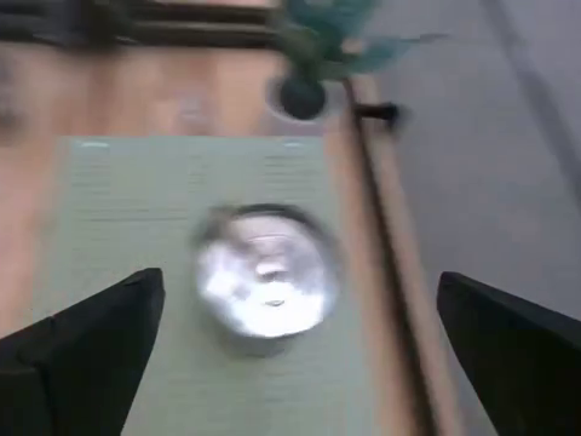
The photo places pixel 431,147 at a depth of 1786 mm.
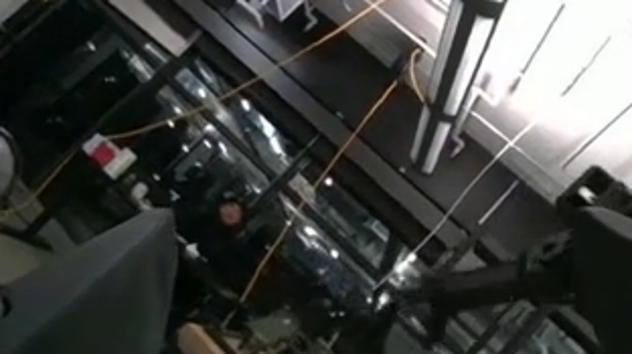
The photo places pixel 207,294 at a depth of 4540 mm.
